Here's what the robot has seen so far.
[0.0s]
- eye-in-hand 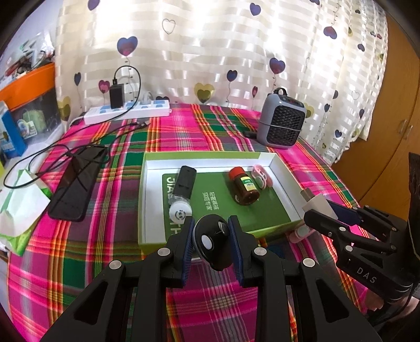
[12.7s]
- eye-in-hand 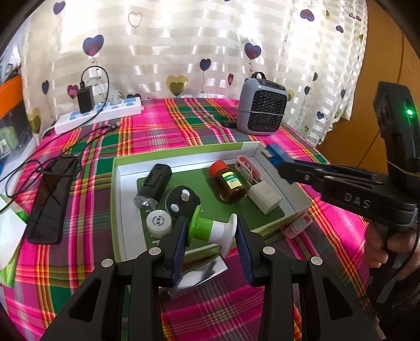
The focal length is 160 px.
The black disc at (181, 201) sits 7.1 in from the camera.
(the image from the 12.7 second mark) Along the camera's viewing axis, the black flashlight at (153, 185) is 7.2 in out.
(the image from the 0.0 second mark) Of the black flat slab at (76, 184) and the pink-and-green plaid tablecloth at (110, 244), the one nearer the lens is the pink-and-green plaid tablecloth.
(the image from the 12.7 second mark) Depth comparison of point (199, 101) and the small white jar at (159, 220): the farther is point (199, 101).
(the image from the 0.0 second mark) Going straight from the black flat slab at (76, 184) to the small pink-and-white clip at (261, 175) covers 12.1 in.
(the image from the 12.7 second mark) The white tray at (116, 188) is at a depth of 7.0 in.
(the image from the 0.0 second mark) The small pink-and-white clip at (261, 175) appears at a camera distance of 10.3 in.
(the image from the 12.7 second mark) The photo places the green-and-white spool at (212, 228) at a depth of 4.2 in.
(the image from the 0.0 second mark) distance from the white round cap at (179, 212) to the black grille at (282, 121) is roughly 11.7 in
